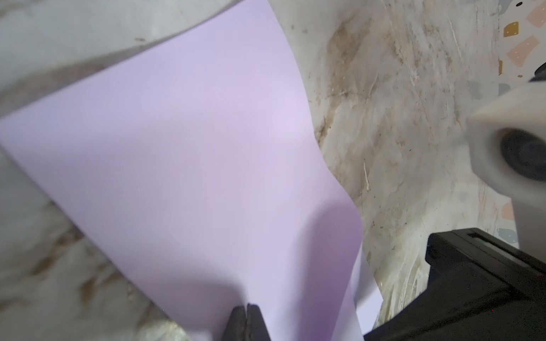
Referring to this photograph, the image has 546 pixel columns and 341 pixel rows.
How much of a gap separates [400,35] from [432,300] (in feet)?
0.573

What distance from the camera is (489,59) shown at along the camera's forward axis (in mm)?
423

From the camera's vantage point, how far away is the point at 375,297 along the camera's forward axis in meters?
0.170

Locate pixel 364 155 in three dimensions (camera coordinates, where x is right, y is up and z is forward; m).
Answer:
(0.058, 0.008, 0.163)

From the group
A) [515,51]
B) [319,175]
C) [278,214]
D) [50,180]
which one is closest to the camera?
[50,180]

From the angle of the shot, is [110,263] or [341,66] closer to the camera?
[110,263]

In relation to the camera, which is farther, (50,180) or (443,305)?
(443,305)

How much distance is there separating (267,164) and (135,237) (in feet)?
0.187

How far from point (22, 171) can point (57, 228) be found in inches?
0.60

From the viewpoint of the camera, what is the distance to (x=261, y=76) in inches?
4.00

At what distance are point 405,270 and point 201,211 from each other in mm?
197

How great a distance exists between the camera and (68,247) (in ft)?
0.184

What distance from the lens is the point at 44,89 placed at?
54 millimetres

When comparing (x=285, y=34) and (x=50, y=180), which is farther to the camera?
(x=285, y=34)

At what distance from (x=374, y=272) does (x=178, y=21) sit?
17.7 centimetres

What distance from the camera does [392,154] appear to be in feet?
0.625

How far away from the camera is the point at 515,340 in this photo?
0.295ft

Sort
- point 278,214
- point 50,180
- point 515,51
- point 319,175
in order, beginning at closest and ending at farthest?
point 50,180, point 278,214, point 319,175, point 515,51

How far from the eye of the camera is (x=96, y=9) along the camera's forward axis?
2.46 inches

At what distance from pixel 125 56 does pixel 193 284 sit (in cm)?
7.2

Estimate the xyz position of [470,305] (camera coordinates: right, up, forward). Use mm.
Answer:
(79, -51, 104)

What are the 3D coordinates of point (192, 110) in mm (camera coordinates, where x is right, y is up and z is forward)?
(-28, 19, 80)

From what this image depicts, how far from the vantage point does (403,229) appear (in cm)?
20.5
